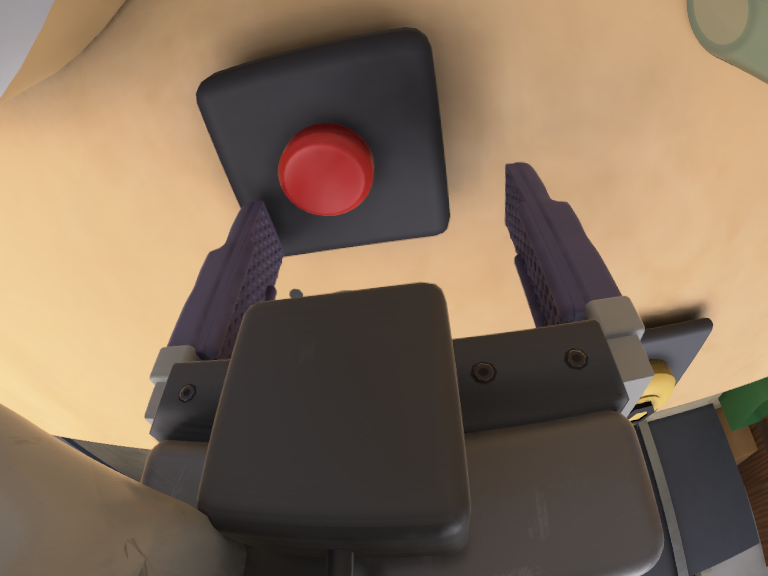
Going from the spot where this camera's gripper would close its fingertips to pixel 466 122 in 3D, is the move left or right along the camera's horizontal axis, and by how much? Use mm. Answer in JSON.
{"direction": "right", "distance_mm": 37}

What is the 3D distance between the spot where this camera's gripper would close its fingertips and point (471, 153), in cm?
5.7

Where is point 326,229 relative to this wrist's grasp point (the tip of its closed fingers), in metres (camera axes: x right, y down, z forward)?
(-0.026, 0.006, 0.015)

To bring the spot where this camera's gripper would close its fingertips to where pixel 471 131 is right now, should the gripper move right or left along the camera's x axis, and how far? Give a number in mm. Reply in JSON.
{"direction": "right", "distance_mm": 39}

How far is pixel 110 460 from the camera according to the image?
3.267m

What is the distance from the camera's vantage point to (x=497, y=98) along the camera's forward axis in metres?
0.158

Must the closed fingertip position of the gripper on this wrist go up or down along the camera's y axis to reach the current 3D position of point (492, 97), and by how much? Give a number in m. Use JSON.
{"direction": "up", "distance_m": 0.053}

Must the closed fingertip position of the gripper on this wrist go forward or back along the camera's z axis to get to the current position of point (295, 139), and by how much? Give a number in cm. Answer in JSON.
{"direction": "back", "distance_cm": 2.3}

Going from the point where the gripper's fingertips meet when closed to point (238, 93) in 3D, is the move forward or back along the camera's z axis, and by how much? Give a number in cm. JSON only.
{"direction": "back", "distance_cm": 2.9}

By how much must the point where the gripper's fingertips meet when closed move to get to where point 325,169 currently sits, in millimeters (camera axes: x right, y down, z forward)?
(-22, -11, -19)

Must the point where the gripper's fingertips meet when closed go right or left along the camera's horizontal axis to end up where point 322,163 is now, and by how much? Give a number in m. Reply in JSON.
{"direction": "left", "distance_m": 0.023}

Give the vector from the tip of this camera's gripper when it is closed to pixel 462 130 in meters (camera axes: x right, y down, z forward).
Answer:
(0.035, -0.041, 0.015)

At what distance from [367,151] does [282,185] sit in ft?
0.112

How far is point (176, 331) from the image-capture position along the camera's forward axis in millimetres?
104

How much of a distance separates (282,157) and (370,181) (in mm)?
34

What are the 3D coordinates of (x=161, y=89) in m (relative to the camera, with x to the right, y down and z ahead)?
(-0.105, -0.093, 0.150)

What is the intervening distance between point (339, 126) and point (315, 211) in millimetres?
34

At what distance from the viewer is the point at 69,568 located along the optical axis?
1.7 cm

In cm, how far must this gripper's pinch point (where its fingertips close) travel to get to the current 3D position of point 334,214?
2.1

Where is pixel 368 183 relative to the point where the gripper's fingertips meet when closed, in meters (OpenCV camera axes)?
(-0.007, -0.007, -0.013)
